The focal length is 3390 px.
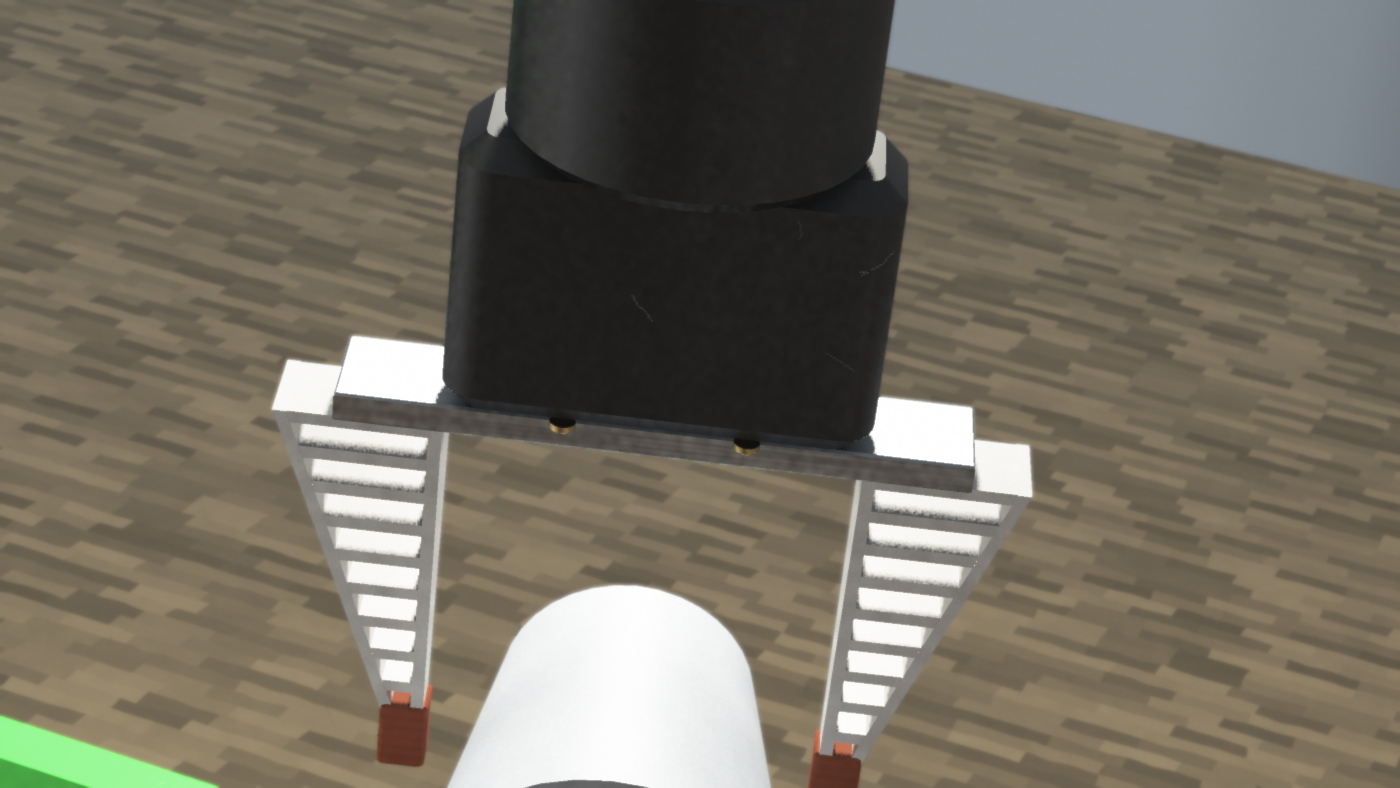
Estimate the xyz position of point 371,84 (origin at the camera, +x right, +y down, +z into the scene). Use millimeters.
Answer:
(-464, -438, 4794)

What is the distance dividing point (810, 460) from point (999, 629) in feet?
9.55

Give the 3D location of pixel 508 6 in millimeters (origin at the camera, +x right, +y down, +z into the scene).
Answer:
(-293, -593, 5189)

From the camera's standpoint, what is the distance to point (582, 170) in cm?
57.7

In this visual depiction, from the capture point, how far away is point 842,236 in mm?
595

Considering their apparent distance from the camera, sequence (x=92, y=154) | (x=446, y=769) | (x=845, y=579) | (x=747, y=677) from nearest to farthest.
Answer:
1. (x=845, y=579)
2. (x=747, y=677)
3. (x=446, y=769)
4. (x=92, y=154)

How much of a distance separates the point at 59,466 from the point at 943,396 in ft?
3.51

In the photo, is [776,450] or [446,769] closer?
[776,450]

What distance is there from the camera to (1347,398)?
418.5 centimetres

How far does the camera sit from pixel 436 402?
0.62 meters

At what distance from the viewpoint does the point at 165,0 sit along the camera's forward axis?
5019mm

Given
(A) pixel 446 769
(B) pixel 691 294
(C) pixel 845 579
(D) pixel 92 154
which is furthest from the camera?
(D) pixel 92 154

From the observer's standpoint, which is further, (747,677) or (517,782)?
(747,677)

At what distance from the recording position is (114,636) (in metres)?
3.27

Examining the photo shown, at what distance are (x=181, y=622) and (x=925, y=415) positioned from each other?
2.74 m

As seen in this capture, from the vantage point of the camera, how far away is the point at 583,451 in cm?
378.1

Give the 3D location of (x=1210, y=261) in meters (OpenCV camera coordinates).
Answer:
(0.686, -0.178, 4.558)

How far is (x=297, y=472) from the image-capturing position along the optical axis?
634 mm

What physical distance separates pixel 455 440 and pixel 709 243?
3182mm

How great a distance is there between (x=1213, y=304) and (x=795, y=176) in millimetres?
3896

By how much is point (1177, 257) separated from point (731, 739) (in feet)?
12.97

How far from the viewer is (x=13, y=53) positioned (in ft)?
15.53
